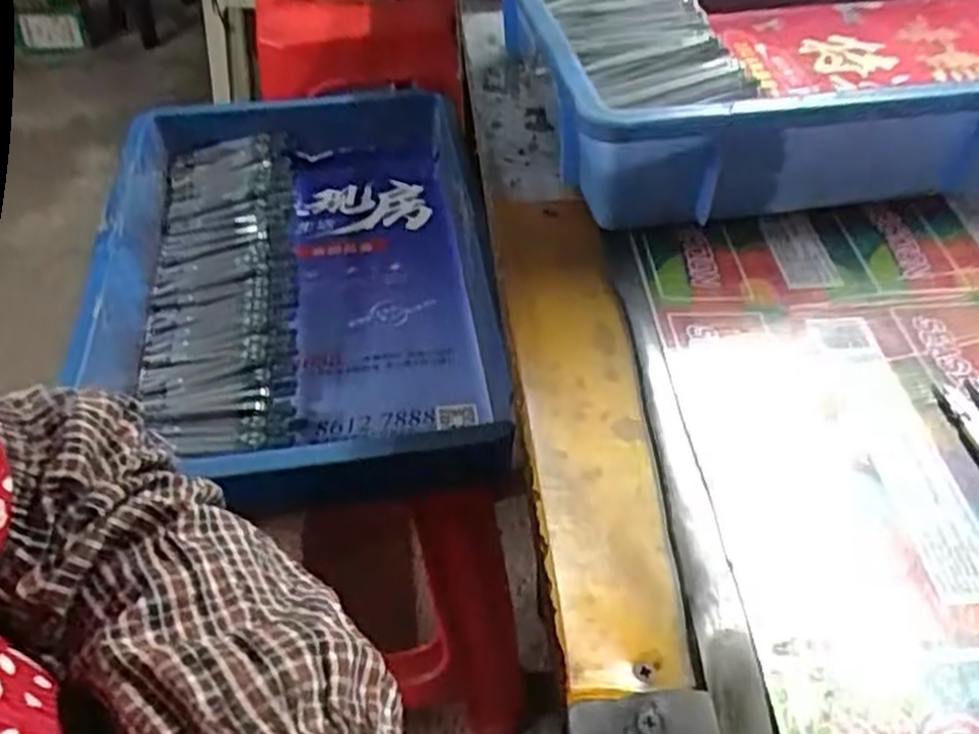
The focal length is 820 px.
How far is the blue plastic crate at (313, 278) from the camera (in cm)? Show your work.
Opposite edges: (58, 373), (511, 373)
Physical size ≈ 36.4 cm
Size in the image = 511 - 58 = 453 px
Depth = focal length · physical size / size in the image = 820 · 36.4 / 453 = 65.9 cm
